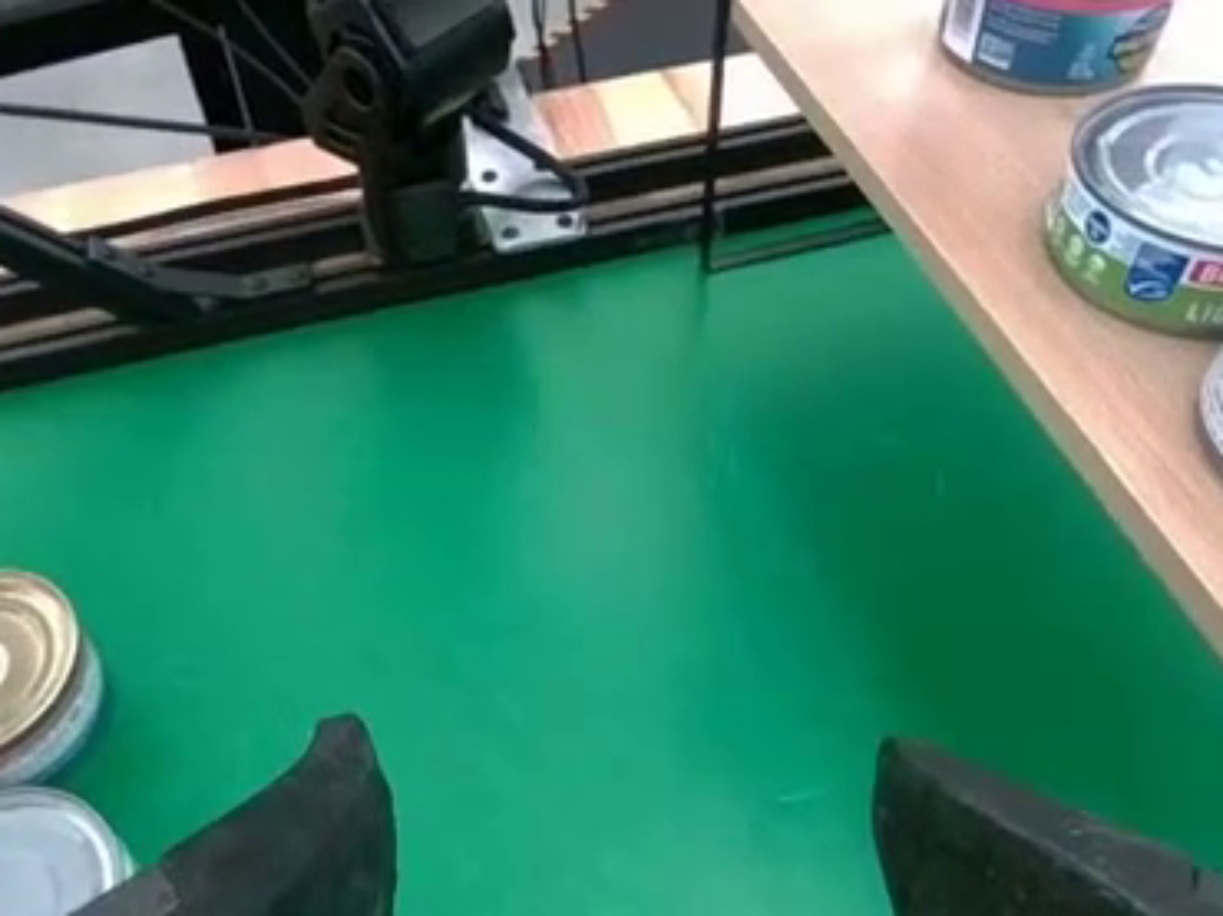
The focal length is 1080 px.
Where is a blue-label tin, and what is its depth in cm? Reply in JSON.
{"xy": [1049, 41], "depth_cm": 38.5}
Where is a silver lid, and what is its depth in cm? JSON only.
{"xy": [14, 861], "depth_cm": 36.5}
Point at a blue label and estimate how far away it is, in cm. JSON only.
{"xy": [1161, 266], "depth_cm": 30.4}
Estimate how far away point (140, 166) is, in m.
0.663
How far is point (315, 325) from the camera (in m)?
0.569
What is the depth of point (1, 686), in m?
0.398
